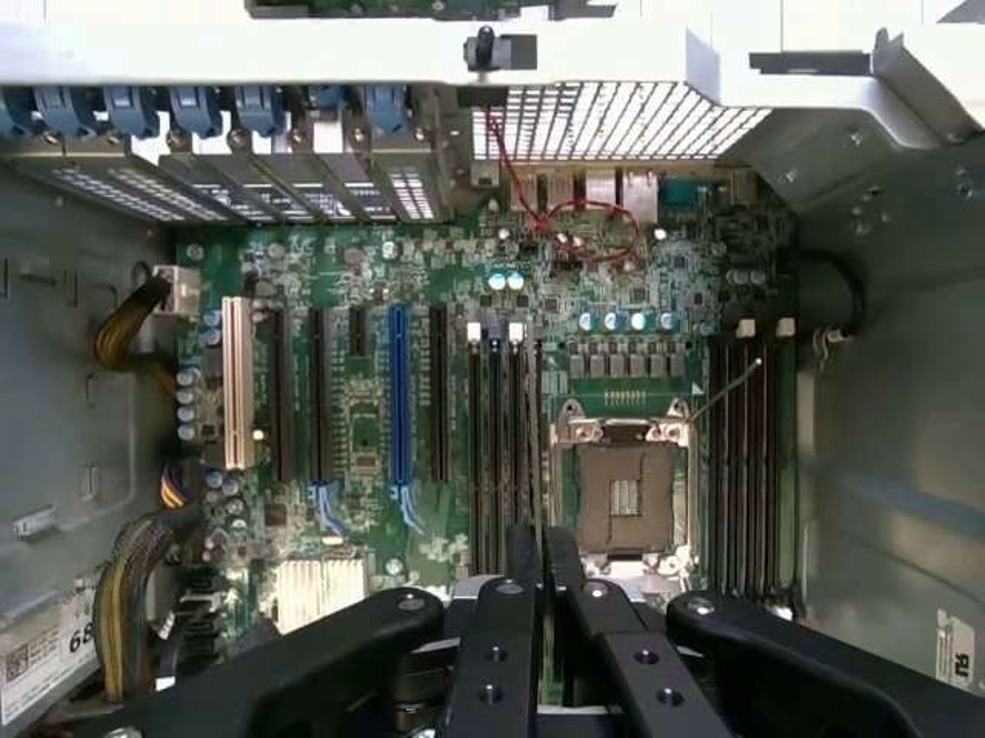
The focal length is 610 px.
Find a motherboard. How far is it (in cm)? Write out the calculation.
Location: (405, 391)
Endpoints: (178, 431), (790, 381)
Size in pixels = sqrt((790 - 178)^2 + (431 - 381)^2) = 614 px
True size: about 31.9 cm
Depth = focal length * true size / size in pixels = 610 * 31.9 / 614 = 31.7 cm
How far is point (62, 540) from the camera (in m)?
0.240
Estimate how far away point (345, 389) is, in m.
0.317
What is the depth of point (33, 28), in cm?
15.9
